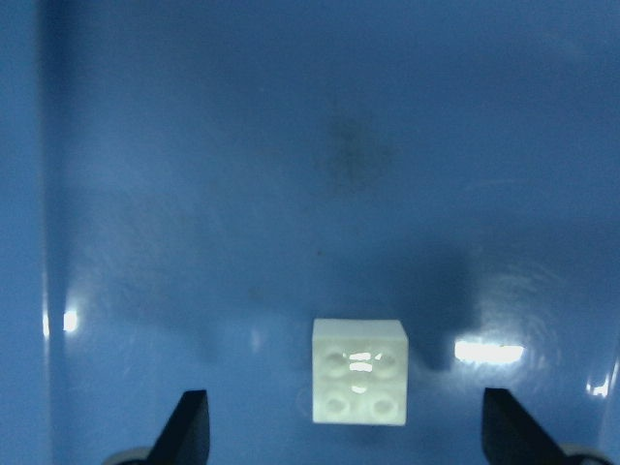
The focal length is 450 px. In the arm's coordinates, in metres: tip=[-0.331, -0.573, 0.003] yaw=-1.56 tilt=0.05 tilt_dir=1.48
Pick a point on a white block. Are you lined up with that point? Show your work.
White block: at (358, 354)
Spot straight below the gripper: (347, 395)
Offset right in the image: about 0.004 m
Offset up in the image: about 0.018 m
Image right, in the arm's axes = (cos(yaw), sin(yaw)) = (cos(-1.56), sin(-1.56)) = (0.011, -1.000)
Image up, in the arm's axes = (-sin(yaw), cos(yaw)) = (1.000, 0.011)
Move = offset right * image right + offset up * image up = 0.004 * (0.011, -1.000) + 0.018 * (1.000, 0.011) = (0.018, -0.004) m
Target = tip + move = (-0.331, -0.573) + (0.018, -0.004) = (-0.313, -0.577) m
Distance to move = sqrt(0.018^2 + (-0.004)^2) = 0.018 m
Lined up (within 0.02 m)? 0.018 < 0.02, so yes
